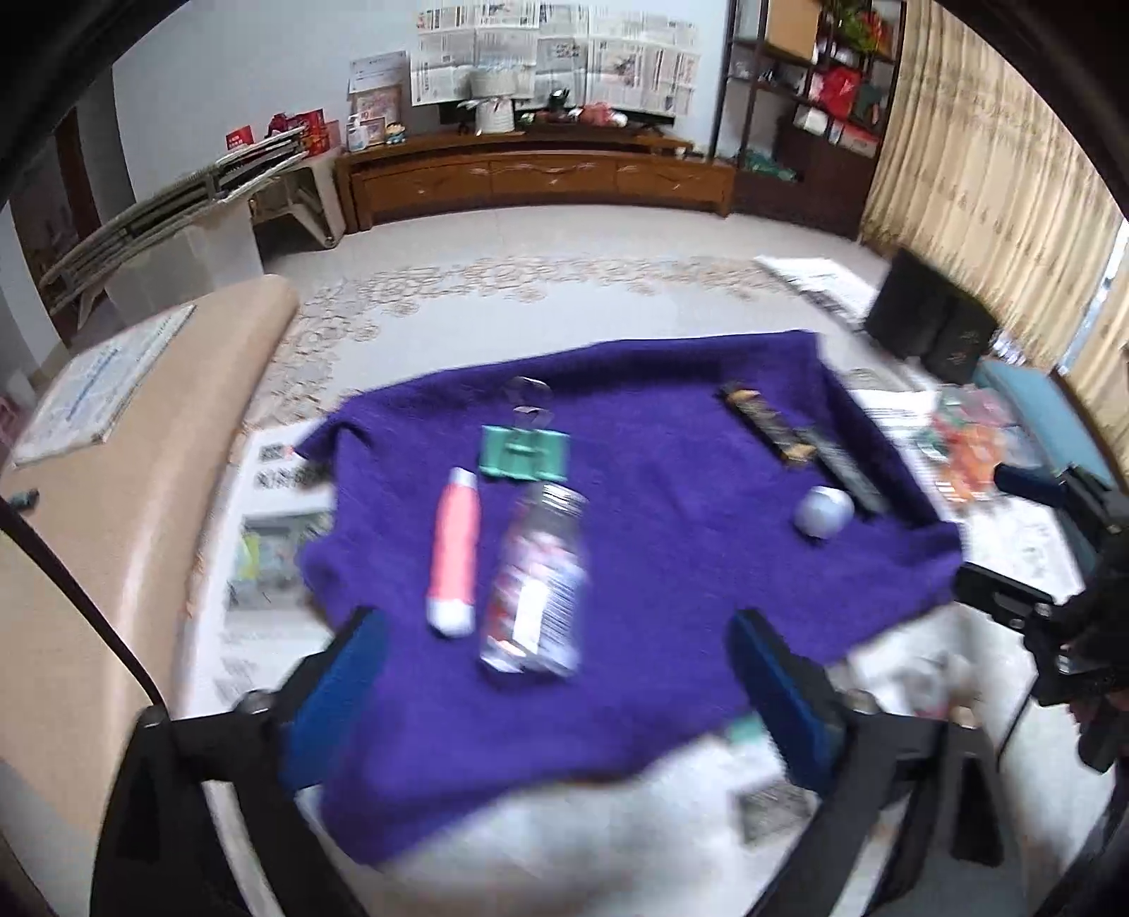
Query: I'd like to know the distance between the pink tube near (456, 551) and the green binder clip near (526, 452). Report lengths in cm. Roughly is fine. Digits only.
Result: 7
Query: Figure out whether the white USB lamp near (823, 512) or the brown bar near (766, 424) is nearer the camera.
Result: white USB lamp
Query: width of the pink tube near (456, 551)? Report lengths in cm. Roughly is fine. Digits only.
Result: 2
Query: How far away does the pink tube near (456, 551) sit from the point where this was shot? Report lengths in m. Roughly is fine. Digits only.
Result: 0.20
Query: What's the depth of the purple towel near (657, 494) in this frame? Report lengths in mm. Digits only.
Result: 230
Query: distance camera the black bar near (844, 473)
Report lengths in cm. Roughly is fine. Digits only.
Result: 23
